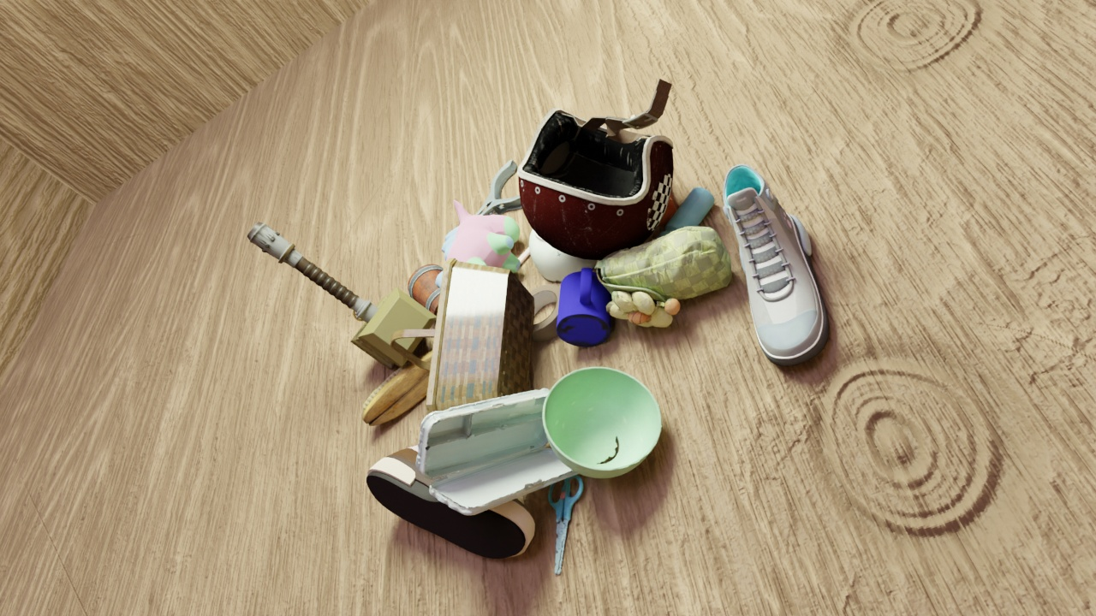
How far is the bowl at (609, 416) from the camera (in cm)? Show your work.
Opposite edges: (542, 422), (662, 422)
Physical size across the view ≈ 15.3 cm
Apparent size = 662 - 542 = 120 px
Focal length ≈ 790 px
Depth = focal length × physical size / apparent size = 790 × 15.3 / 120 = 100.7 cm
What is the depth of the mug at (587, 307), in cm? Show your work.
Opposite edges: (583, 268), (583, 347)
Physical size across the view ≈ 11.7 cm
Apparent size = 347 - 268 = 79 px
Depth = focal length × physical size / apparent size = 790 × 11.7 / 79 = 117.0 cm
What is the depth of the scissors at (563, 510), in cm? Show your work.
Opposite edges: (581, 476), (554, 573)
Physical size across the view ≈ 13.0 cm
Apparent size = √((581 - 554)² + (573 - 476)²) = 101 px
Depth = focal length × physical size / apparent size = 790 × 13.0 / 101 = 101.7 cm
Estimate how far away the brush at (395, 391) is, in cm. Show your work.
Opposite edges: (368, 424), (424, 369)
Physical size across the view ≈ 13.3 cm
Apparent size = √((424 - 368)² + (424 - 369)²) = 78 px
Depth = focal length × physical size / apparent size = 790 × 13.3 / 78 = 134.7 cm
